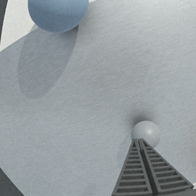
The arm's lateral step to align the jaws with the ball seen at x=146, y=133 is 1.9 cm to the right.
The along-axis distance from the fingertips to the ball seen at x=146, y=133 works out to 4.2 cm.
